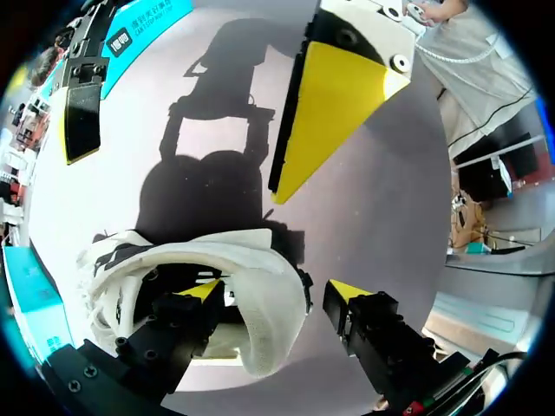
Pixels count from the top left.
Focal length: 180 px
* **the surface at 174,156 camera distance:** 17.6 cm.
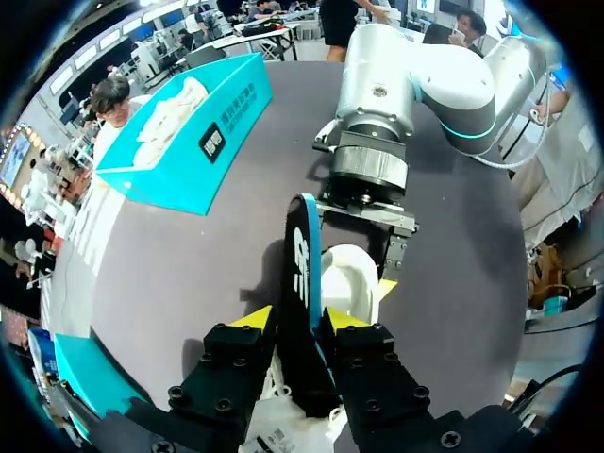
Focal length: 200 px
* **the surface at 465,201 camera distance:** 26.8 cm.
